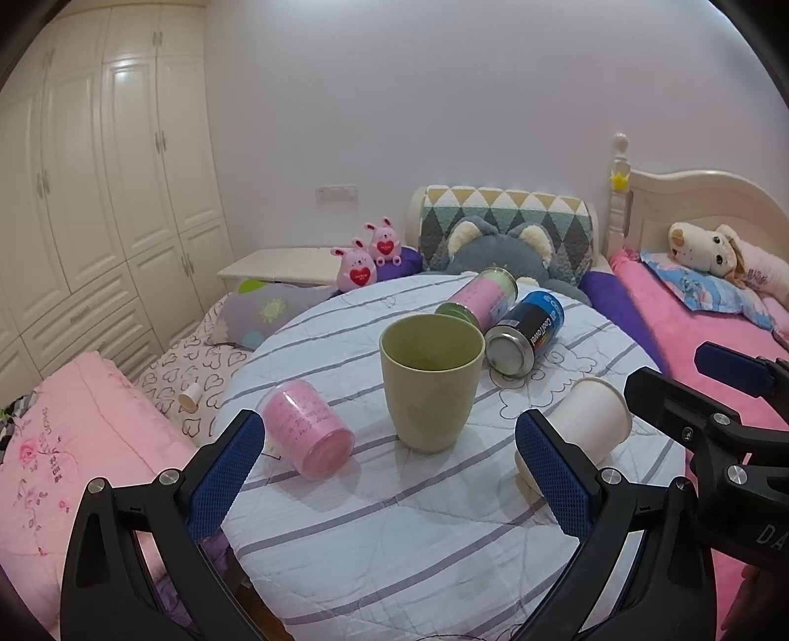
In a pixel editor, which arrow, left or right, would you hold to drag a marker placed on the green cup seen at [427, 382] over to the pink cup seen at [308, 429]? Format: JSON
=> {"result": "left"}
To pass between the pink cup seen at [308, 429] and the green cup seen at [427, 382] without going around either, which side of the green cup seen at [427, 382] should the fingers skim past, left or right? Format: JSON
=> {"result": "left"}
